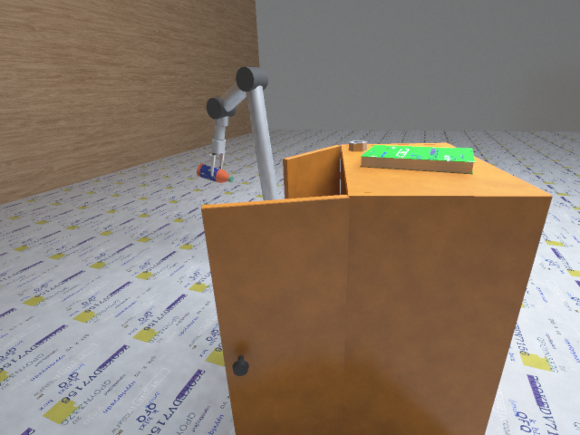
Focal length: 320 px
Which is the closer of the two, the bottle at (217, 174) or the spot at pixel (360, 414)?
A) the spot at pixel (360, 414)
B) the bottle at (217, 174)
A
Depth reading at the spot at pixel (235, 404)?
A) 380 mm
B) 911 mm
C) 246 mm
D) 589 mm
D
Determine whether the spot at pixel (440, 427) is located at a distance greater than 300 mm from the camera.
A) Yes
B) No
A
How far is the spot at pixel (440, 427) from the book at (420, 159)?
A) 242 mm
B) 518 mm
B
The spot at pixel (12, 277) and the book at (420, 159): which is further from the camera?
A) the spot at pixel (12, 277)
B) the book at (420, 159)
A
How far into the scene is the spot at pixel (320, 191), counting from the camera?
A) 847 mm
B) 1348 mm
A
